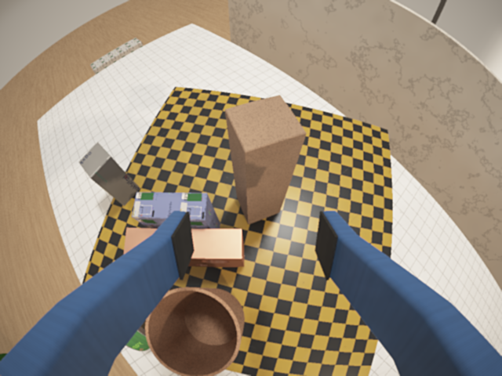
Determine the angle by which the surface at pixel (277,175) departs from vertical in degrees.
0
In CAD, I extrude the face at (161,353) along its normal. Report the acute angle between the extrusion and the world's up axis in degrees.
89
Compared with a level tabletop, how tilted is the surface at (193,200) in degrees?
0
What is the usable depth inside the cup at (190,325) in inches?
4.5
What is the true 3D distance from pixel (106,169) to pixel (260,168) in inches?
8.1
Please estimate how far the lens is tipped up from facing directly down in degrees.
25
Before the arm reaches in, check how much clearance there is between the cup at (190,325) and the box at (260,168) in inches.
3.7
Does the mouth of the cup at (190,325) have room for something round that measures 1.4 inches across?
Yes
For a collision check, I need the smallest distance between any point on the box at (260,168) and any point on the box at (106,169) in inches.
6.1
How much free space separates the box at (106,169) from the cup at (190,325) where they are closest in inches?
6.9
